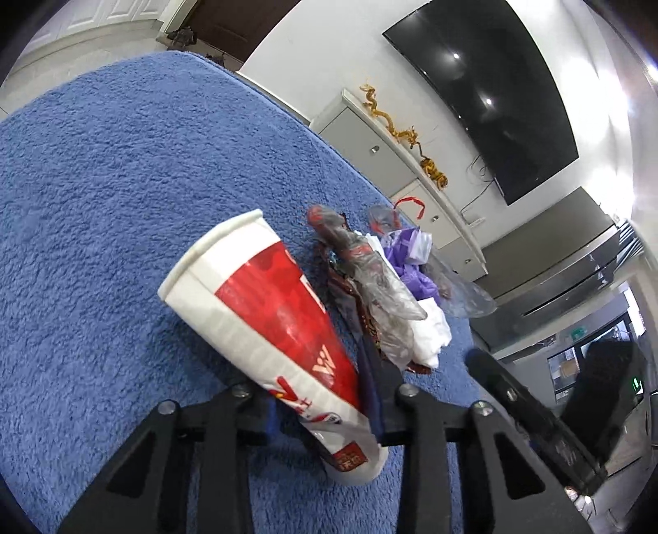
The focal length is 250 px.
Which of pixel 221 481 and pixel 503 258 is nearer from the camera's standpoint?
pixel 221 481

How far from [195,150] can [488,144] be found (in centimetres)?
185.5

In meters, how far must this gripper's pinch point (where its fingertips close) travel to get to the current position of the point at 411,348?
0.061

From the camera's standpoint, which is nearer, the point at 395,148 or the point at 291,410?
the point at 291,410

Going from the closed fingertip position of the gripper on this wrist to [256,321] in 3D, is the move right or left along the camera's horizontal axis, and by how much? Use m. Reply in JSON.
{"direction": "left", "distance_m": 0.021}

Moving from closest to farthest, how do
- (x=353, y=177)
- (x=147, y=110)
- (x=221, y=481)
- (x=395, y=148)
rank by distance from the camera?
(x=221, y=481), (x=147, y=110), (x=353, y=177), (x=395, y=148)

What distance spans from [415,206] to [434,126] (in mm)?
568

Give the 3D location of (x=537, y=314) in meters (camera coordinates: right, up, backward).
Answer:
(2.094, -0.363, -1.811)

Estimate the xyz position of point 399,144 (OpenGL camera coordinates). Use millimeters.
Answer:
(453, 796, -1324)

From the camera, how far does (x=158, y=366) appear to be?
8.3cm

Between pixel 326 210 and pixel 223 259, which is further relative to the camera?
pixel 326 210

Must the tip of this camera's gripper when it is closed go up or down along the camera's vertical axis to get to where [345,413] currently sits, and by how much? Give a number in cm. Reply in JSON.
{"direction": "down", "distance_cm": 2.0}

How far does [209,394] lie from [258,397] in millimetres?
31

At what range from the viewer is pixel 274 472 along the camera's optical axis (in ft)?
0.303

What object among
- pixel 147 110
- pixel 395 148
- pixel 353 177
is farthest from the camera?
pixel 395 148

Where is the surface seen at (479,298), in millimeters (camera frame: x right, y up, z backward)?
(190, -26, -268)

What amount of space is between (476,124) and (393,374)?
5.865 feet

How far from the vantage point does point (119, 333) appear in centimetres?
7.6

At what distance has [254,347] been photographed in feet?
0.247

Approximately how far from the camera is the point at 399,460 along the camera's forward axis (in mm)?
148

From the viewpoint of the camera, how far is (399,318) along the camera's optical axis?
15.3cm

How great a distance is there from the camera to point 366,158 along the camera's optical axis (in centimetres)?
129.9

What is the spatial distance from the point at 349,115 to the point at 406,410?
4.443 ft

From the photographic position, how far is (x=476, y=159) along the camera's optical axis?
4.741 ft

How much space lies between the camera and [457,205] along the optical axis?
5.777ft

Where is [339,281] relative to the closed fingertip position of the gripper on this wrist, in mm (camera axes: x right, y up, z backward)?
(10, 32, -32)

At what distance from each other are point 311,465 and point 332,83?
1667 mm
